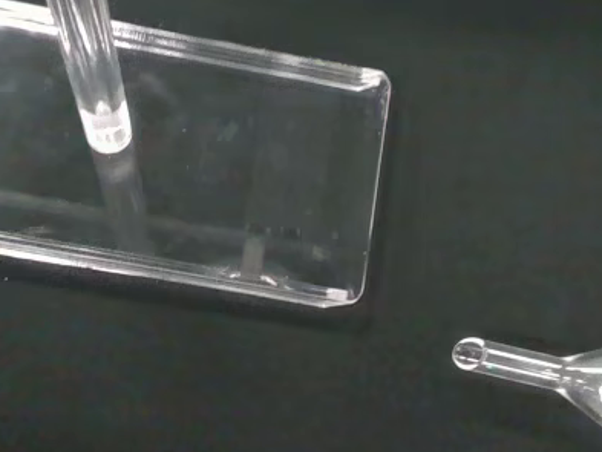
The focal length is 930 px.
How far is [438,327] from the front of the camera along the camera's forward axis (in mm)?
333

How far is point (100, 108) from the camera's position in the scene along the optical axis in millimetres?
314

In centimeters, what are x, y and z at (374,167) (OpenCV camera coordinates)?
(2.8, -2.2, 35.2)

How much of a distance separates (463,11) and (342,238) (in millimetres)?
115

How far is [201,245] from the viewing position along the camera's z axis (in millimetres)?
335

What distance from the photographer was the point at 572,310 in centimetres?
33.9

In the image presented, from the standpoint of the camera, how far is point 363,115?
0.360 meters

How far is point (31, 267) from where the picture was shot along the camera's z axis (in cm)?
32.8

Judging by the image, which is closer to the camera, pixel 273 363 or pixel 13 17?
pixel 273 363

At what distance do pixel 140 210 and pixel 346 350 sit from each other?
0.089 m

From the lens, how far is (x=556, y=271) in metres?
0.344

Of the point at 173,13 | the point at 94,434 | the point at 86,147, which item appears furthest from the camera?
the point at 173,13

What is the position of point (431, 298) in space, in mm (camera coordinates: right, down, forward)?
(47, 26, 336)

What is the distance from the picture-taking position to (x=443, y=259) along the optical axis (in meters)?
0.342

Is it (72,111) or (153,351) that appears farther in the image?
(72,111)

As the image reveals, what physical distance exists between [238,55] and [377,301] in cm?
11.2

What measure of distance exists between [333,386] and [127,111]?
0.419 feet

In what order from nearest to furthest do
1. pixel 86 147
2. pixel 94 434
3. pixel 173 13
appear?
pixel 94 434, pixel 86 147, pixel 173 13

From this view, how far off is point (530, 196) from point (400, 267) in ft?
0.196

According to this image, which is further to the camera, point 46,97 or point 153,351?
point 46,97

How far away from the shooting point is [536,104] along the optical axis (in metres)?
0.370

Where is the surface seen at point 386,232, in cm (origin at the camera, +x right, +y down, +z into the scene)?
(3.2, 0.2, 34.4)

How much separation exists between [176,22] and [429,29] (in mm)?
102
